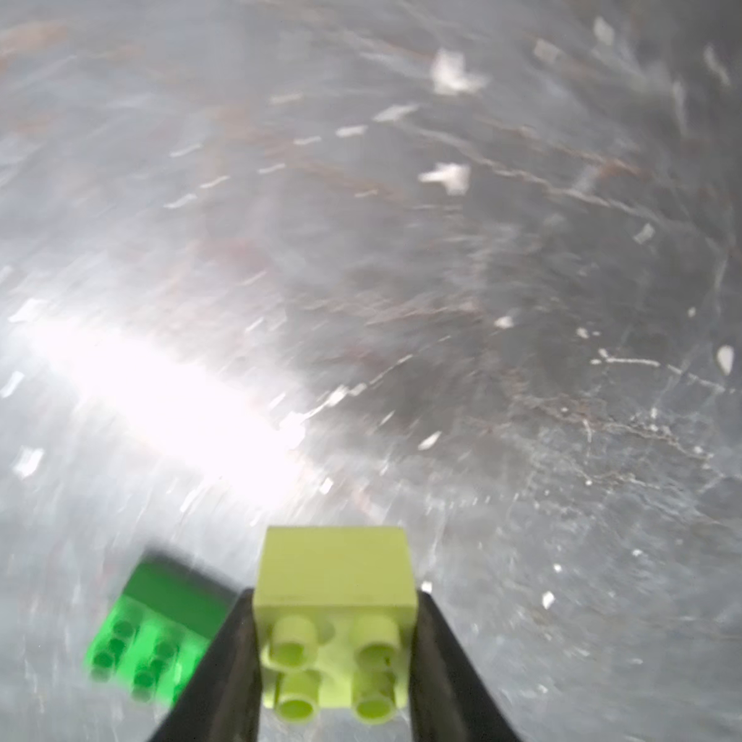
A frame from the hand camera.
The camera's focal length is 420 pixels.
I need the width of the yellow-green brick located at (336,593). Somewhere near 30 mm.
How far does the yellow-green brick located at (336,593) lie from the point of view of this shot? Maybe 81 mm.
